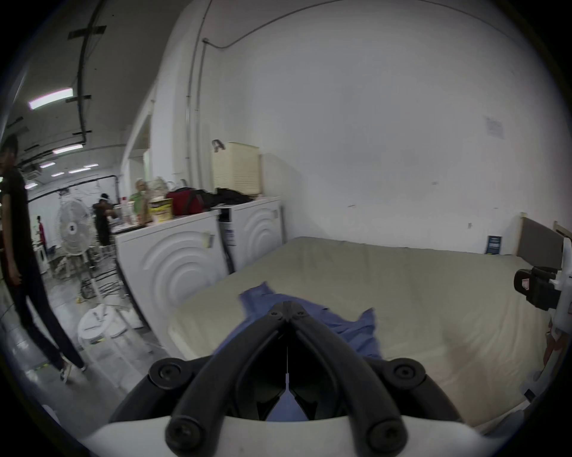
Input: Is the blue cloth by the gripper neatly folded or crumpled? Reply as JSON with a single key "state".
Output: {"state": "crumpled"}
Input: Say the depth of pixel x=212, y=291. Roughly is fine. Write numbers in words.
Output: seventy centimetres
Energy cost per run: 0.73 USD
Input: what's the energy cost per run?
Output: The energy cost per run is 0.73 USD.
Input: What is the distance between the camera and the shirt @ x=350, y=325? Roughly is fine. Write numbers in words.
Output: forty-two centimetres
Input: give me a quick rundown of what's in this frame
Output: A dark gripper is in the foreground, in front of a blue cloth on a wide surface with a beige cover, with a plain white wall behind. To the left are white front-loading machines with bags and other items on top. Further left there's a white pedestal fan and some people in a workshop-like room with ceiling lights.
